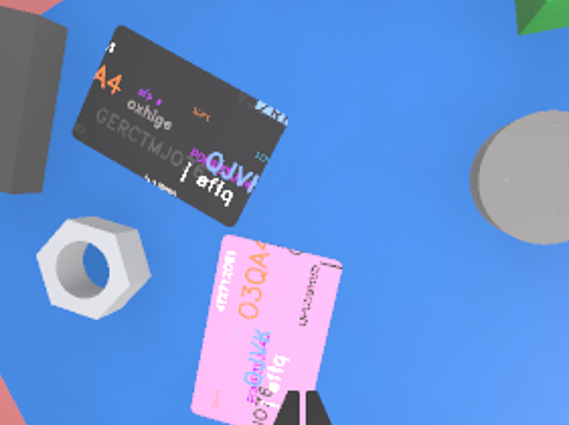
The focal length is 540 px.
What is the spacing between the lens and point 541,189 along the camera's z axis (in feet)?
0.609

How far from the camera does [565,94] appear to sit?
206 millimetres

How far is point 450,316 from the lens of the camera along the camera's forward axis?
219mm

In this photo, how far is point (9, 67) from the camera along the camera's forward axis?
231 millimetres

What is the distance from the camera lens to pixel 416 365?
224 mm

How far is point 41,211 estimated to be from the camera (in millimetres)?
256

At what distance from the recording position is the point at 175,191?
0.240 meters

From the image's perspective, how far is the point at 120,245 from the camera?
22.8 cm
